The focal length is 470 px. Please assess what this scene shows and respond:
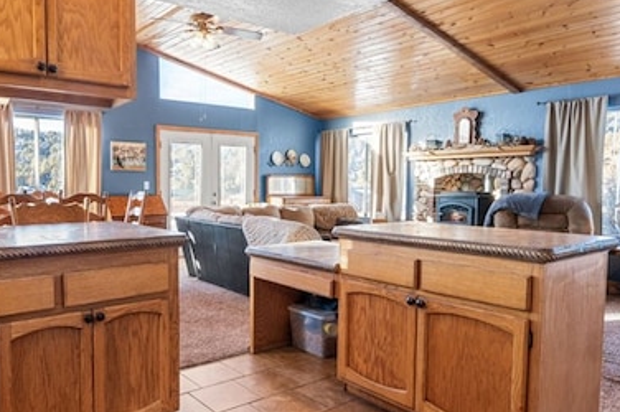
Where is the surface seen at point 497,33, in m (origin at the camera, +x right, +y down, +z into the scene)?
(2.10, -1.99, 5.80)

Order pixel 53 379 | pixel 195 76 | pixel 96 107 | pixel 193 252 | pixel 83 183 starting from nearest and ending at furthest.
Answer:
pixel 53 379 → pixel 96 107 → pixel 193 252 → pixel 83 183 → pixel 195 76

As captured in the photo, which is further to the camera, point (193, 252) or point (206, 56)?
point (206, 56)

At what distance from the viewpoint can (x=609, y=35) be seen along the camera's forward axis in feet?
18.1

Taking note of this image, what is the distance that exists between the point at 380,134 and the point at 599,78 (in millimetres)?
3350

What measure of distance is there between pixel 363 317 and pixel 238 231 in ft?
7.53

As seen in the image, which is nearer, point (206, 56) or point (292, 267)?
point (292, 267)

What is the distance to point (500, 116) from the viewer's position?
743cm

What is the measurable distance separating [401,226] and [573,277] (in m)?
0.86

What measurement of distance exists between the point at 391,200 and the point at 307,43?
3.30 meters

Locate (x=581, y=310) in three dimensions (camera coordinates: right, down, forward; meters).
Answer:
(1.09, 0.43, 2.11)

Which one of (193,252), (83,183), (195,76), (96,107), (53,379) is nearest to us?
(53,379)

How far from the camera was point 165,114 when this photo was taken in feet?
26.1

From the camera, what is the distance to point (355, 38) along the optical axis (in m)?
6.43

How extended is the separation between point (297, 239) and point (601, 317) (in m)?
2.13

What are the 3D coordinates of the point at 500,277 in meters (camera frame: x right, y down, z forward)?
(0.72, 0.28, 1.95)

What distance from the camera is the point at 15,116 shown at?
655 cm

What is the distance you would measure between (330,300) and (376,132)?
598 cm

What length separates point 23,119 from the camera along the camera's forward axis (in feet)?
21.8

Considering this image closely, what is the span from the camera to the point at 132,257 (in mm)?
1957

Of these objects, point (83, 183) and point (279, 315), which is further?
point (83, 183)

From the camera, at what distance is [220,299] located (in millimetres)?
4557

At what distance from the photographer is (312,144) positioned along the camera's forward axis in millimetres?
10103
